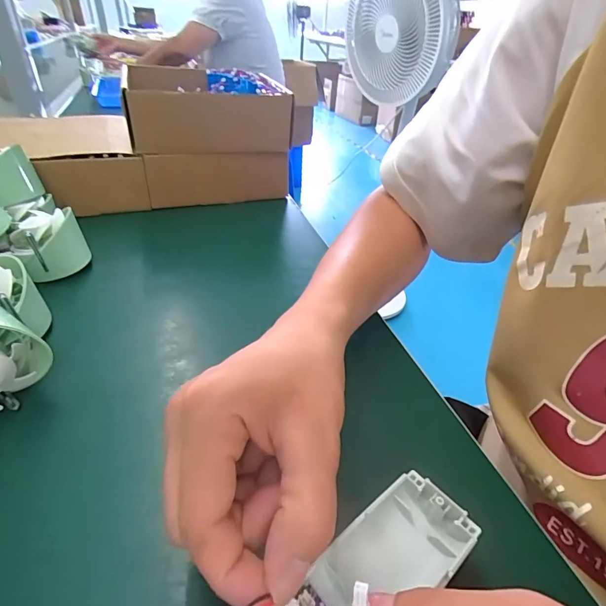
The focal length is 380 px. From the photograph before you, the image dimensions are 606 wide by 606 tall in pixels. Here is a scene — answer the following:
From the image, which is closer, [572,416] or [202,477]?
[202,477]

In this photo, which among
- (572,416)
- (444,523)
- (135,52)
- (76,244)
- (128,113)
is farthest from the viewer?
(135,52)

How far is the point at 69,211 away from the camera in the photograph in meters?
0.371

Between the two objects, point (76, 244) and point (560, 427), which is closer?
point (560, 427)

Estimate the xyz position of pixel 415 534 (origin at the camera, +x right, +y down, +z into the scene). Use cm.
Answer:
(5.5, 11.3, 18.6)

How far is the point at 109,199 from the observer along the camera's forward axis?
487mm

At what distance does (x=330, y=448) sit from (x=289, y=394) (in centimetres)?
2.8

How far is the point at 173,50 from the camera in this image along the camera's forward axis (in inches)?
60.66

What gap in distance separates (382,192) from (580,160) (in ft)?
0.559

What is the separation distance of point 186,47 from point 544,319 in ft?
5.952

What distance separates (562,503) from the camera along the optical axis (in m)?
0.203

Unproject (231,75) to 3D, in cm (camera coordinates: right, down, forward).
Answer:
(-11.1, -35.2, 59.2)

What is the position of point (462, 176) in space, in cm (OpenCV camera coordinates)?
(10.7, -8.5, 25.7)

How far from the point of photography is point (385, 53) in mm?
1074

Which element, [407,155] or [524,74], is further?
[407,155]

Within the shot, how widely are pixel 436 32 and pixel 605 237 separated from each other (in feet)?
3.226

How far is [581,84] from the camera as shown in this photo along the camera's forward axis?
0.582 ft

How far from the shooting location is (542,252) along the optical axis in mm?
204

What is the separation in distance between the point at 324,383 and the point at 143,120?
1.415ft

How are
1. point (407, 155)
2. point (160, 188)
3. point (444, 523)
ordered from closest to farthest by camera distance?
point (444, 523), point (407, 155), point (160, 188)

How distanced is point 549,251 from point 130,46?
84.22 inches

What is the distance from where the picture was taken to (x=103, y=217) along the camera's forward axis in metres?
0.471

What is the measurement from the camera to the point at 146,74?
1.957 ft
